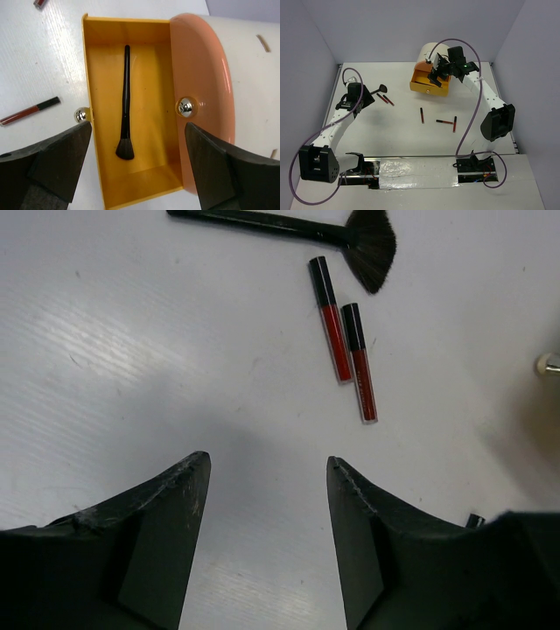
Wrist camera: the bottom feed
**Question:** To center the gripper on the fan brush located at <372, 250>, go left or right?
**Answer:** right

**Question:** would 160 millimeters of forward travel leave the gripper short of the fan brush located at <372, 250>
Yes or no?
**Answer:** yes

